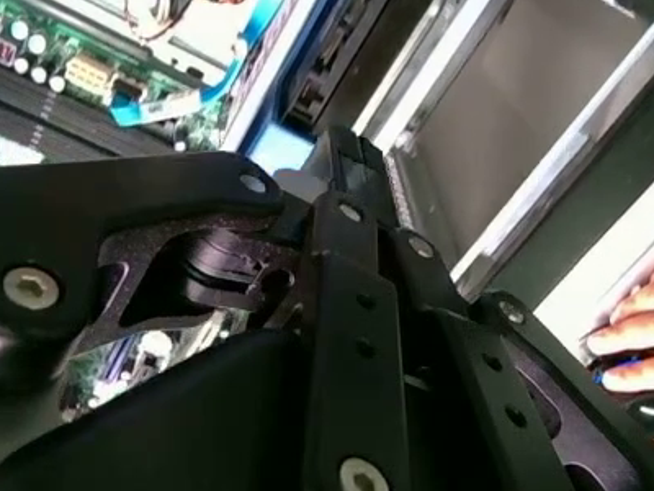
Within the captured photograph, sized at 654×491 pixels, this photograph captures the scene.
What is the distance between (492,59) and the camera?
0.974 feet

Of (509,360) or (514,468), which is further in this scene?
(509,360)

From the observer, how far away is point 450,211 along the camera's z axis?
10.69 inches

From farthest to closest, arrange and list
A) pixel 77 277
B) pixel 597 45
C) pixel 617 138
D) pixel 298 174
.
pixel 597 45 > pixel 617 138 > pixel 298 174 > pixel 77 277

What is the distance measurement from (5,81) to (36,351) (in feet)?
0.92

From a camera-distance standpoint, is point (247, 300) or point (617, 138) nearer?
point (247, 300)

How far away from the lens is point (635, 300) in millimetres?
411

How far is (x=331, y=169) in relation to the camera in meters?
0.14

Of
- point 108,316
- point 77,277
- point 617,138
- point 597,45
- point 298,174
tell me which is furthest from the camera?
point 597,45

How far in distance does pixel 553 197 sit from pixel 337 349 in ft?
0.39

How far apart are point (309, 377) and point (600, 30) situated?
184 mm

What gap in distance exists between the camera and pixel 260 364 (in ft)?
0.28

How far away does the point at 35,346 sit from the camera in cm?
6.7

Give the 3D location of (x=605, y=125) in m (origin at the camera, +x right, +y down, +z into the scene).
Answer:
(0.073, -0.032, 0.171)

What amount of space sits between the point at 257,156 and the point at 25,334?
0.13m

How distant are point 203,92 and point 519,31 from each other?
0.459ft

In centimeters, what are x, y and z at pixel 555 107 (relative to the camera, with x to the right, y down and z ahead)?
(7.8, -4.8, 22.3)

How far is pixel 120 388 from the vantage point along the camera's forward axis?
0.43 meters

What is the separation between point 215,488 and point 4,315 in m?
0.03

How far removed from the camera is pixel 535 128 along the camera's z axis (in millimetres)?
233

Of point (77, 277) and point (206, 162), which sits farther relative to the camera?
point (206, 162)

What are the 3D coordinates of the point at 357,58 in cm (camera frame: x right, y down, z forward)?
(0.8, -5.1, 17.5)

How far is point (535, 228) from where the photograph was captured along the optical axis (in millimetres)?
183
